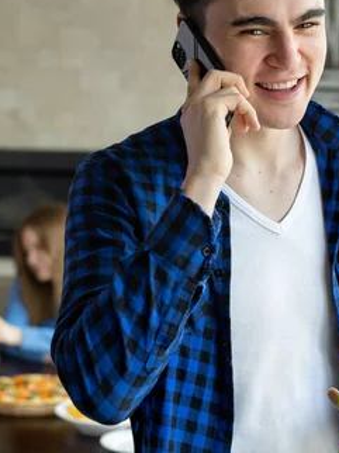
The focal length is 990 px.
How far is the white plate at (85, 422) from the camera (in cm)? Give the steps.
Edges: (57, 404), (128, 428)
Physical span ≈ 17.1 cm
Span in the image = √((128 - 57)² + (428 - 404)²) = 75 px
Distance = focal length × physical span / span in the image = 990 × 17.1 / 75 = 225.7 cm
